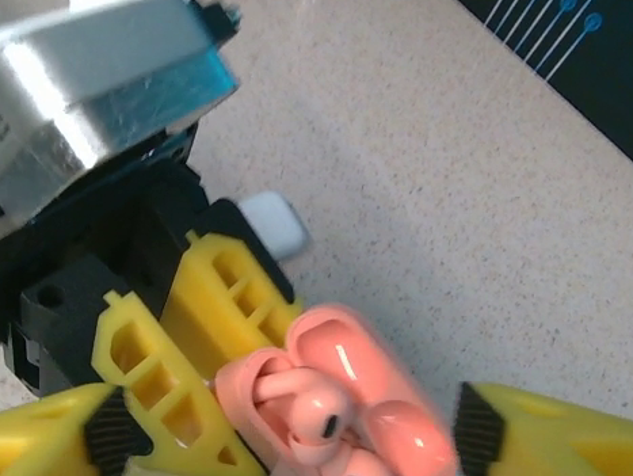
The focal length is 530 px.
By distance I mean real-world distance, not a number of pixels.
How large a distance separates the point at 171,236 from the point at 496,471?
9.8 cm

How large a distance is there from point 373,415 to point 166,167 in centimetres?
9.1

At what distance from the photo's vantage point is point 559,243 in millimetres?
519

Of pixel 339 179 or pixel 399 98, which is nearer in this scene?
pixel 339 179

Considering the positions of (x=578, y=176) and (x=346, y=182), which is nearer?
(x=346, y=182)

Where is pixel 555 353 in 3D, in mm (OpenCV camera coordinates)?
(196, 94, 453)

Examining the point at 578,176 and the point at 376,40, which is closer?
the point at 578,176

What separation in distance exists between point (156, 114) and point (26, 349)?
89mm

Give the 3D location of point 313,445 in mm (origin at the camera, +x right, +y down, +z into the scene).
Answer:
(-1, 50, 130)

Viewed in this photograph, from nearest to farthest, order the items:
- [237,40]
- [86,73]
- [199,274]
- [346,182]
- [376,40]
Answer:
[86,73]
[199,274]
[346,182]
[237,40]
[376,40]

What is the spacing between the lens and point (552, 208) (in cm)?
54.3

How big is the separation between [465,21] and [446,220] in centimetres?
33.4

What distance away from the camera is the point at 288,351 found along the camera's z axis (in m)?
0.141

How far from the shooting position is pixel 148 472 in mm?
124

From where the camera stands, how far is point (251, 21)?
58.4 cm

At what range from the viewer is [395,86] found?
1.912 feet

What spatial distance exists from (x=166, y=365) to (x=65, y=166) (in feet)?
0.222

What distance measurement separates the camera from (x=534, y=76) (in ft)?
2.159

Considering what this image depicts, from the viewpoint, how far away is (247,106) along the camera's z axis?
51.2cm

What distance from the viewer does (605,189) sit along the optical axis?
578 mm

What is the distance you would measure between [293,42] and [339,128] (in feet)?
0.426

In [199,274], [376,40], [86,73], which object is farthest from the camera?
[376,40]

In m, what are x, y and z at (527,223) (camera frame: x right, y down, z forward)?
(0.203, -0.015, 0.523)
